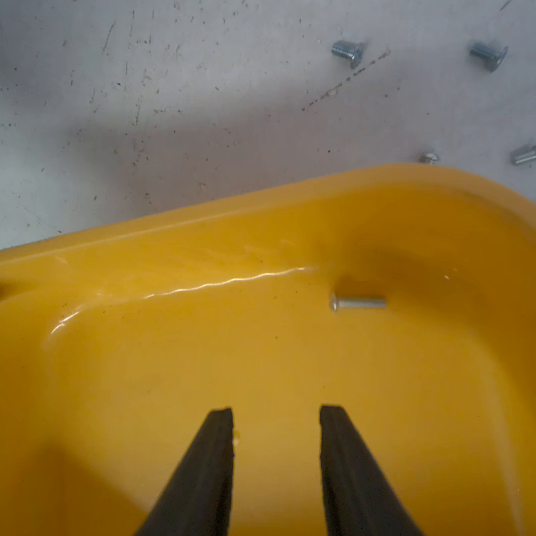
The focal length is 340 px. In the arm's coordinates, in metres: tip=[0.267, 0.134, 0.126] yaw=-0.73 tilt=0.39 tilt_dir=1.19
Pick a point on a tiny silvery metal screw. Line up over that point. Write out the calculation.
Tiny silvery metal screw: at (347, 50)
Where the gripper would land: (296, 323)
Gap right in the image ≈ 0.024 m
Gap up in the image ≈ 0.134 m
Image right, in the arm's axes = (cos(yaw), sin(yaw)) = (cos(-0.73), sin(-0.73)) = (0.745, -0.667)
Image up, in the arm's axes = (-sin(yaw), cos(yaw)) = (0.667, 0.745)
Move = gap right * image right + gap up * image up = 0.024 * (0.745, -0.667) + 0.134 * (0.667, 0.745) = (0.107, 0.084) m
Target = tip + move = (0.267, 0.134) + (0.107, 0.084) = (0.374, 0.218) m
Length of the move = sqrt(0.107^2 + 0.084^2) = 0.136 m
Lined up already (within 0.02 m)? 0.136 >= 0.02, so no
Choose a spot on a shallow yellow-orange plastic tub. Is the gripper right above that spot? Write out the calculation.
Shallow yellow-orange plastic tub: at (159, 319)
Where the gripper would land: (296, 323)
Gap right in the image ≈ -0.077 m
Gap up in the image ≈ -0.003 m
Image right, in the arm's axes = (cos(yaw), sin(yaw)) = (cos(-0.73), sin(-0.73)) = (0.745, -0.667)
Image up, in the arm's axes = (-sin(yaw), cos(yaw)) = (0.667, 0.745)
Move = gap right * image right + gap up * image up = -0.077 * (0.745, -0.667) + (-0.003) * (0.667, 0.745) = (-0.059, 0.049) m
Target = tip + move = (0.267, 0.134) + (-0.059, 0.049) = (0.208, 0.183) m
Length of the move = sqrt((-0.059)^2 + 0.049^2) = 0.077 m
Lined up (within 0.02 m)? 0.077 >= 0.02, so no
